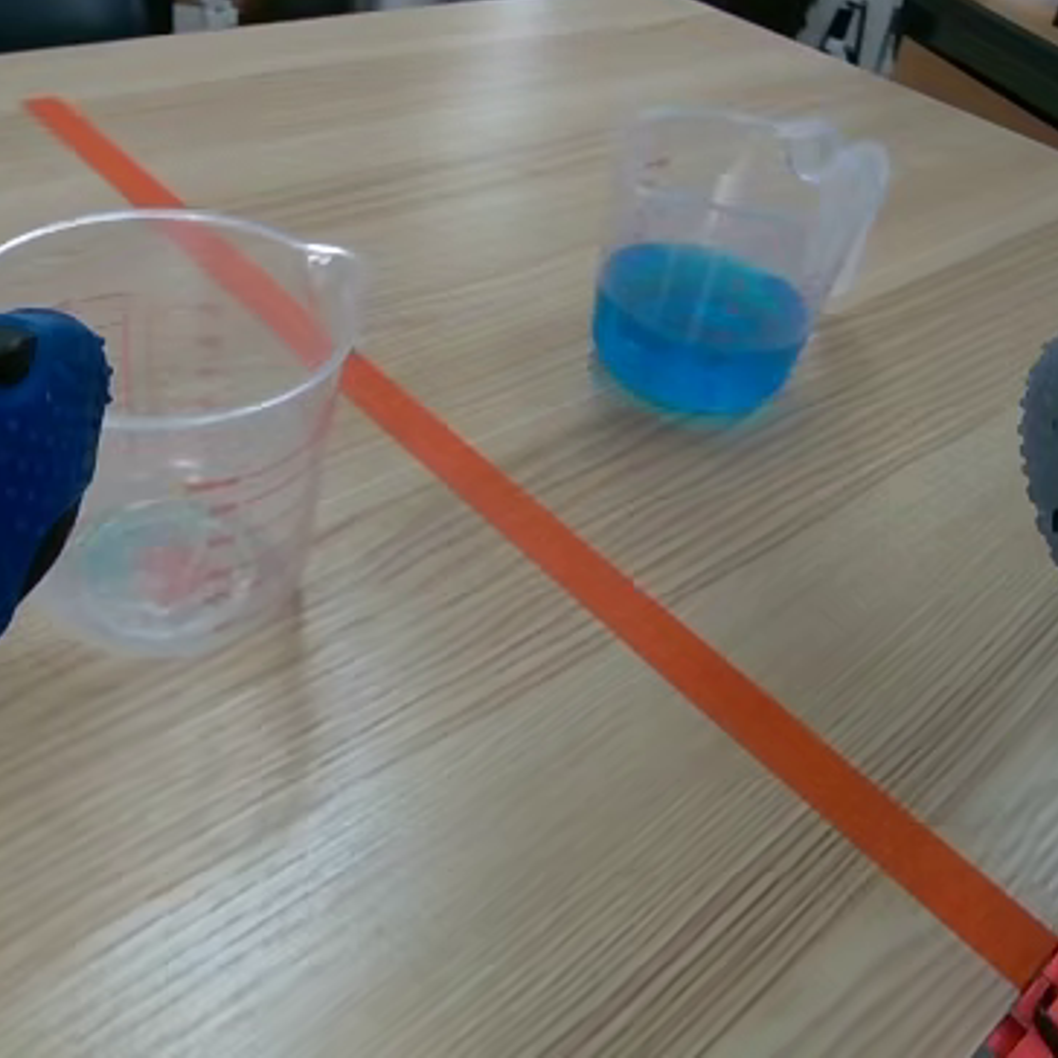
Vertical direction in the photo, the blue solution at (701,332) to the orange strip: down.
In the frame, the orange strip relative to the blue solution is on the right.
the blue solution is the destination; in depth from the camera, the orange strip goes farther
